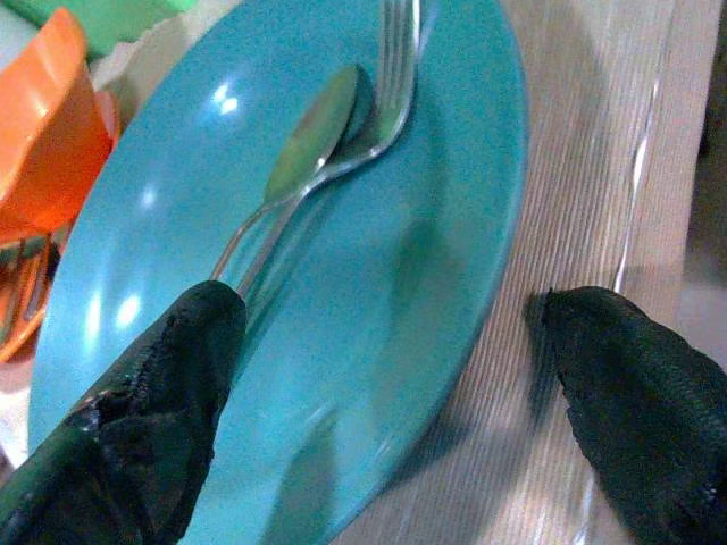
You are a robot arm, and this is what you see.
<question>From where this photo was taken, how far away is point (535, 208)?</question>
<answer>111 mm.</answer>
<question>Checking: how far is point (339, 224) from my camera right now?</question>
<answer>136 mm.</answer>
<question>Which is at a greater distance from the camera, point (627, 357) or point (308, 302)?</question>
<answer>Point (308, 302).</answer>
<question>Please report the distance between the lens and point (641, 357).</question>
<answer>69 mm.</answer>
